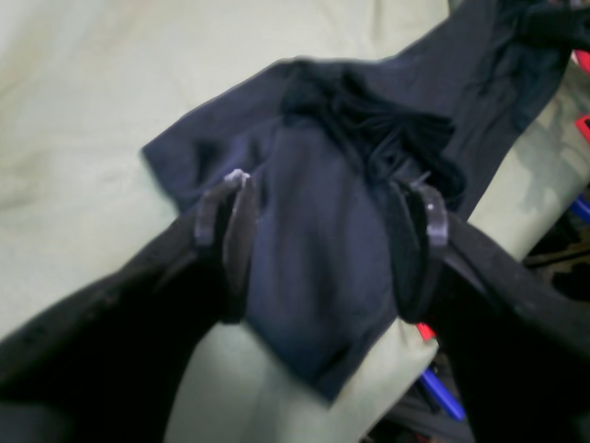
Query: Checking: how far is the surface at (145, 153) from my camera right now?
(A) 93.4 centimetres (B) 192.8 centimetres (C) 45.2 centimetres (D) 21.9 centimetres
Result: D
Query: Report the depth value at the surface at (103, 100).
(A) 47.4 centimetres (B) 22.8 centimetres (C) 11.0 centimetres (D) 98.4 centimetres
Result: B
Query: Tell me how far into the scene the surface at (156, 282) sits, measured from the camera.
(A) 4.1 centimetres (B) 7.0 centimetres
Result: B
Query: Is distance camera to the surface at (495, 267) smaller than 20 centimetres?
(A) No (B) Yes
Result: B
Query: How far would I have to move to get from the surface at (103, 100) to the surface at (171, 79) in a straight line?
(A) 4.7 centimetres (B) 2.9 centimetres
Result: A
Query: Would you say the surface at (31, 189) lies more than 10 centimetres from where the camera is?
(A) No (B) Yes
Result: B
